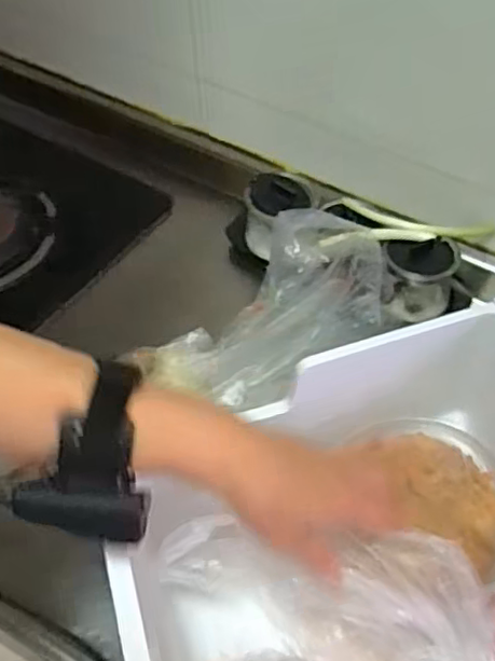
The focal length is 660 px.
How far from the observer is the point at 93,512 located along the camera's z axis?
1.176ft

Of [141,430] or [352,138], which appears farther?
[352,138]

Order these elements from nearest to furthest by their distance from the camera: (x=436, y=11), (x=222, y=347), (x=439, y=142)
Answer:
(x=222, y=347) < (x=436, y=11) < (x=439, y=142)

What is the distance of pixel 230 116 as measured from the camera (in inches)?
34.81

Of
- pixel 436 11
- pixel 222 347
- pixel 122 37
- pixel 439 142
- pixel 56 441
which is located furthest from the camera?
pixel 122 37

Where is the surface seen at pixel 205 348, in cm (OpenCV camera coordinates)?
(-4.0, 1.9, 65.0)

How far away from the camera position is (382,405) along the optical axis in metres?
0.563

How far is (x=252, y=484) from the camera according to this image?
0.353 metres

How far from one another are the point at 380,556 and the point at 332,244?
35.4 cm

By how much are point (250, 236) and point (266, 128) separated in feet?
0.524

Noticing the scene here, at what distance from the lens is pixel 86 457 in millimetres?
344

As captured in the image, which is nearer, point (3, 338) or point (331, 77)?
point (3, 338)

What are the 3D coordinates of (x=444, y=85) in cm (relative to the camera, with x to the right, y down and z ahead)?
(24.2, -29.5, 81.8)

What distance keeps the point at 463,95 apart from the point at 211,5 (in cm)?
33.5

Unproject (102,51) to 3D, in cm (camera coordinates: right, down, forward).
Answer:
(-20.1, -39.2, 101.0)

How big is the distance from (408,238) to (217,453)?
46.0 centimetres

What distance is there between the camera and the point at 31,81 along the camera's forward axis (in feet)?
3.331

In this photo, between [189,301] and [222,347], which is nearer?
[222,347]

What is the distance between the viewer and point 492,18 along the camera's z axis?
2.488 ft

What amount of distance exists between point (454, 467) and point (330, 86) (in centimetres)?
52.2

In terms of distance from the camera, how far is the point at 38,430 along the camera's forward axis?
330mm

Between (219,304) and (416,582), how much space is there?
16.76 inches

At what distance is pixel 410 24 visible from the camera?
30.75 inches
